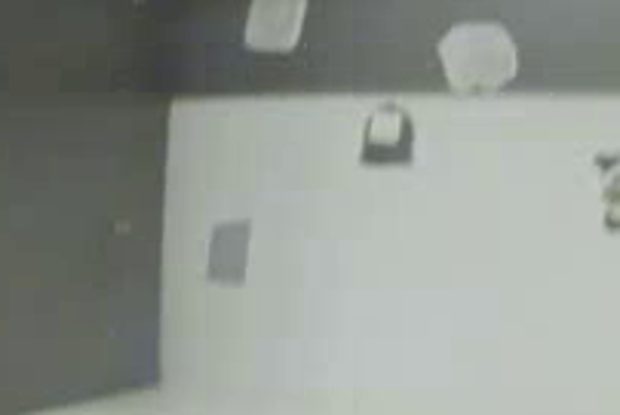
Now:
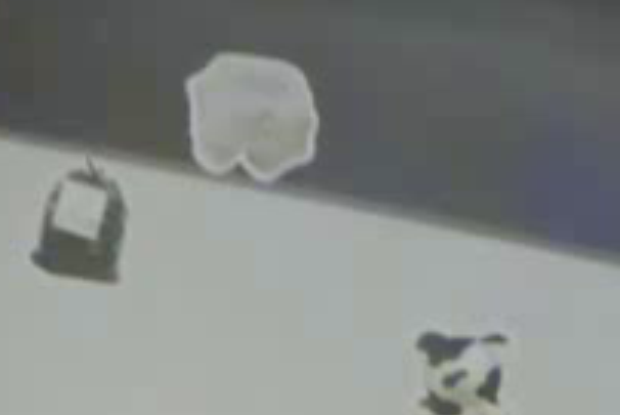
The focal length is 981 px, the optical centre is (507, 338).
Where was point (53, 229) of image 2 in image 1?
[370, 141]
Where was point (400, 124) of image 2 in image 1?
[558, 47]
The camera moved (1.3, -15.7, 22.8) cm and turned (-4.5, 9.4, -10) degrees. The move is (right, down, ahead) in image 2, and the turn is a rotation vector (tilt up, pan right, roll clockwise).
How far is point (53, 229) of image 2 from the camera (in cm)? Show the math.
Same point in image 1: (370, 141)
Lens distortion: too large to triangulate
Estimated depth ≈ 31.8 cm
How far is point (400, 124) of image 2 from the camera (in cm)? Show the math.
Same point in image 1: (558, 47)
Lens distortion: too large to triangulate
Estimated depth ≈ 30.8 cm
